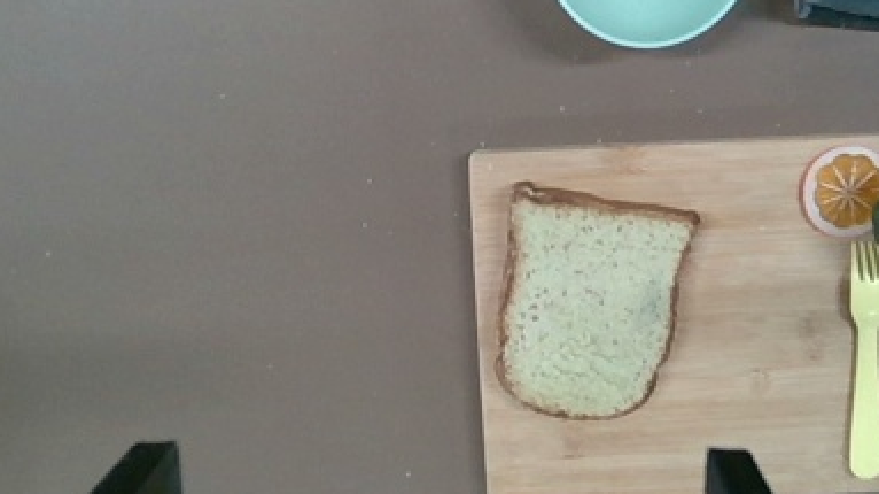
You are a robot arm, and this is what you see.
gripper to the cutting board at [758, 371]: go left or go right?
right
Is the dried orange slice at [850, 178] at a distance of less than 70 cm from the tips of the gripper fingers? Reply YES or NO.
YES.
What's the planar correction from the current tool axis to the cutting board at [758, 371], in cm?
17.4 to the right / 13.1 down
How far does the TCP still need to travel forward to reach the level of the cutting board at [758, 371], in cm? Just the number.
39.2
